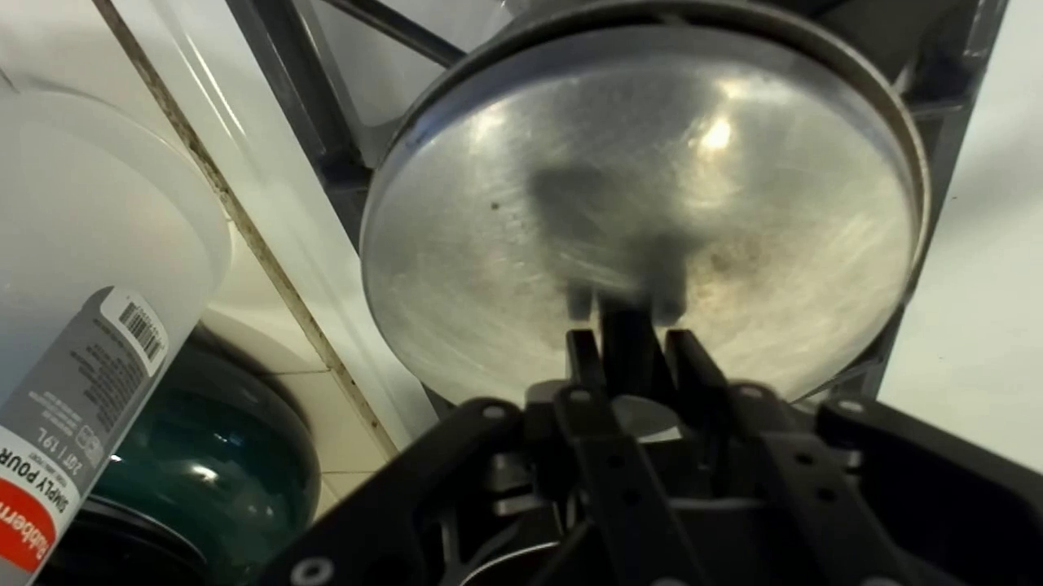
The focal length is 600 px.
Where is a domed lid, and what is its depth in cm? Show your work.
Location: (505, 268)
Edge pixels: (367, 203), (930, 196)
Apparent size = sqrt((930 - 367)^2 + (203 - 196)^2) = 563 px
True size: about 13.8 cm
Distance from the camera = focal length * true size / apparent size = 600 * 13.8 / 563 = 14.7 cm
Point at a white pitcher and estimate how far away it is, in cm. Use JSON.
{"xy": [97, 195], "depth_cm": 22.4}
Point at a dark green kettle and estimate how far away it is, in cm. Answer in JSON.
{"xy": [220, 464], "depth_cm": 31.7}
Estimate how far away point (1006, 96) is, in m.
0.22
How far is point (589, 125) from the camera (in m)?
0.13
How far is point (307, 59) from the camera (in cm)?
23.9
